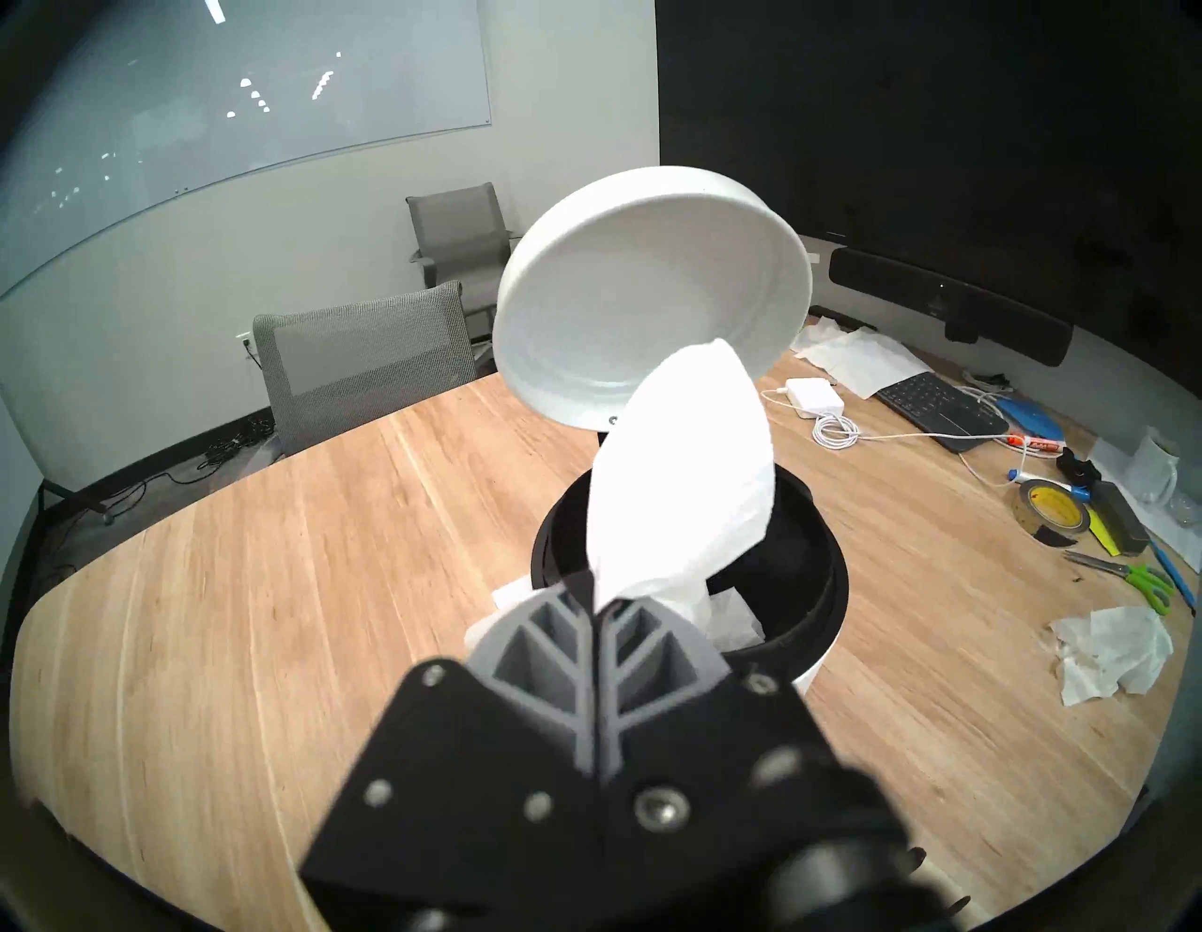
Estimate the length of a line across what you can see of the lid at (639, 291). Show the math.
Actual size ≈ 15.5 cm
Opposite edges: (493, 343), (798, 236)
Size in the image = √((798 − 493)² + (343 − 236)²) = 323 px
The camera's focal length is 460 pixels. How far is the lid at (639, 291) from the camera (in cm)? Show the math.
Distance from the camera = focal length × actual size ÷ size in the image = 460 × 15.5 ÷ 323 = 22.1 cm
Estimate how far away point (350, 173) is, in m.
1.925
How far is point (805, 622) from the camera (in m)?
0.192
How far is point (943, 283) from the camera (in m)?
0.700
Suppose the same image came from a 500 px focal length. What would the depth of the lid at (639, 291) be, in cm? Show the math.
Distance from the camera = focal length × actual size ÷ size in the image = 500 × 15.5 ÷ 323 = 24.0 cm
